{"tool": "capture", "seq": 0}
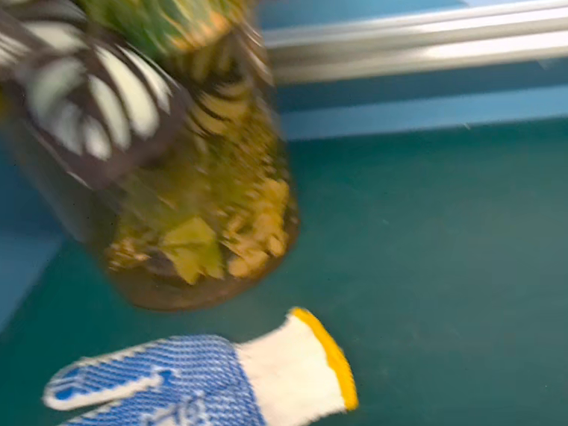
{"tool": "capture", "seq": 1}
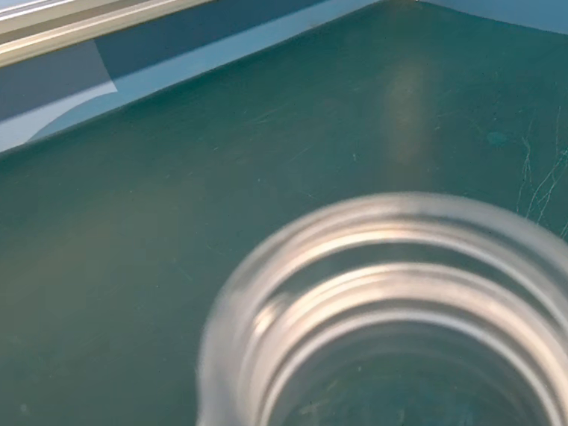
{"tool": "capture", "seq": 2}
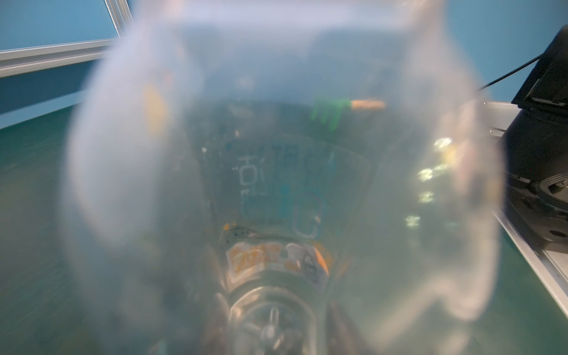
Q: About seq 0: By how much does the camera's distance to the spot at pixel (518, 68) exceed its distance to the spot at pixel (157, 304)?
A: by 5.3 cm
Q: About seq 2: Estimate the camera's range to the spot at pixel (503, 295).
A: Maybe 13.3 cm.
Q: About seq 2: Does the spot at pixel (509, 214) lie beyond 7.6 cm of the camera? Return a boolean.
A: true
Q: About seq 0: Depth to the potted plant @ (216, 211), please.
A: Roughly 30.0 cm.
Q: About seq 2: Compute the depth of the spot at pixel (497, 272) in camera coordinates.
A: Close to 14.5 cm.
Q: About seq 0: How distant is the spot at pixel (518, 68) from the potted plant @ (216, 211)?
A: Close to 26.8 cm.
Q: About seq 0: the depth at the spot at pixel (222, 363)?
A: About 27.9 cm.
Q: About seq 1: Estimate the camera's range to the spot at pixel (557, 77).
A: 37.7 cm or so.
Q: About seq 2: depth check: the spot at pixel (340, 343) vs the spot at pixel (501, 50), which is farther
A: The spot at pixel (501, 50) is further away.
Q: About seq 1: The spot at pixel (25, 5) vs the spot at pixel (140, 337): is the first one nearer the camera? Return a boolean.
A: false
